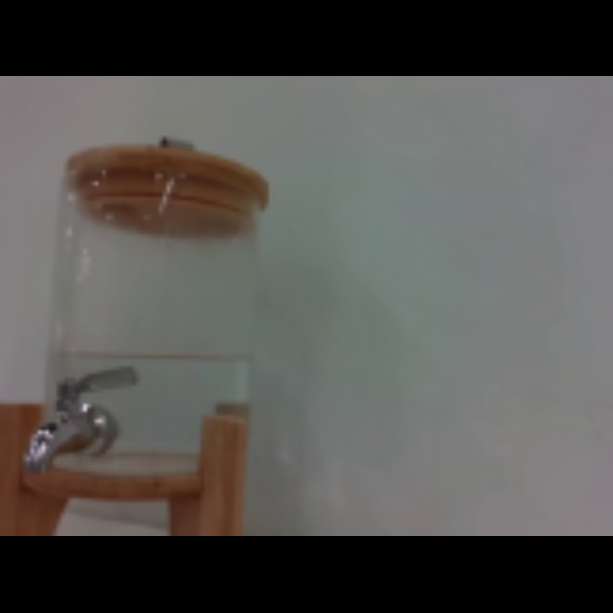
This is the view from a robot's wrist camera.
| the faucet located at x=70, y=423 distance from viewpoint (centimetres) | 35.5 |
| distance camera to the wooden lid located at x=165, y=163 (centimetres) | 39.5 |
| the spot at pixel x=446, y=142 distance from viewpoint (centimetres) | 52.2 |
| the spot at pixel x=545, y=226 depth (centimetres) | 48.6 |
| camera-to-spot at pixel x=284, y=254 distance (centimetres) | 57.5 |
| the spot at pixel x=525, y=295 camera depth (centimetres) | 49.0 |
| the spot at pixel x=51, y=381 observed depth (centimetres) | 39.2 |
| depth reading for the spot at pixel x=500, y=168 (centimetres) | 50.2 |
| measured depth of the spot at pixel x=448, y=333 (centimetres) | 51.2 |
